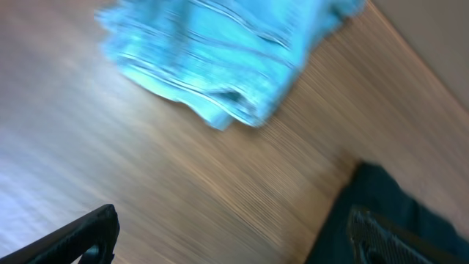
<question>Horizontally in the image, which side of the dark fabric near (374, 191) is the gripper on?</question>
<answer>Left</answer>
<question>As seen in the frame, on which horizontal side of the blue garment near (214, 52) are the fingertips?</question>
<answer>Right</answer>
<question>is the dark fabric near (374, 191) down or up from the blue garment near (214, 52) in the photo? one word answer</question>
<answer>Down</answer>
